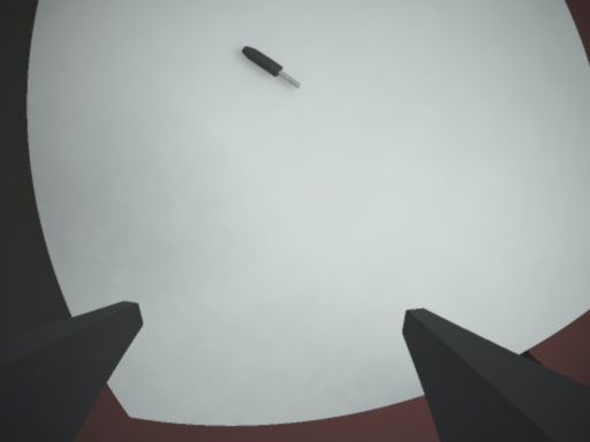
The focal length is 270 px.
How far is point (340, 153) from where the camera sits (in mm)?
178

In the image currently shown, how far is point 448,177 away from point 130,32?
283mm

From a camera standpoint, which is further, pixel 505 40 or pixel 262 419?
pixel 262 419

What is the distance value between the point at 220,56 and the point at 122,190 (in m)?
0.127

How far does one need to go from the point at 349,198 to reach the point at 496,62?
180 mm

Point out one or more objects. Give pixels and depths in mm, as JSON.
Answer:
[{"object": "plug", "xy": [267, 65], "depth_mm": 160}]

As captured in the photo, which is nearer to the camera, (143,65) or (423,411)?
(143,65)

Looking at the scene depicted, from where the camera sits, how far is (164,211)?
188 millimetres

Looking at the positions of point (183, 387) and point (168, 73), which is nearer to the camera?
point (168, 73)

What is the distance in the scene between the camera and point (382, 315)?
199mm

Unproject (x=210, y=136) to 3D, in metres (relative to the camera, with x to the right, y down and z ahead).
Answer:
(-0.059, -0.059, 0.178)

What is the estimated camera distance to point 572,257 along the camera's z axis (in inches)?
7.38

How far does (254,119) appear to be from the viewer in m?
0.175

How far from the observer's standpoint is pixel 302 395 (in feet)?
0.705

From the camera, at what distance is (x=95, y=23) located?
15.9cm

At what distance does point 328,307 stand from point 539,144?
23.9 centimetres

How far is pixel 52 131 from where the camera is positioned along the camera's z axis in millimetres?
177

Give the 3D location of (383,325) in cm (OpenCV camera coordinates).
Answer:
(7.1, 8.3, 20.0)
